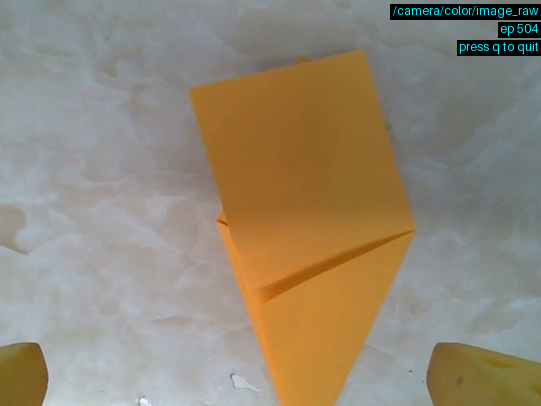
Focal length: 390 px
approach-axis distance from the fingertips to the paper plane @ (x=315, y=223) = 10 cm
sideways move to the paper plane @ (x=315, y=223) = right 4 cm
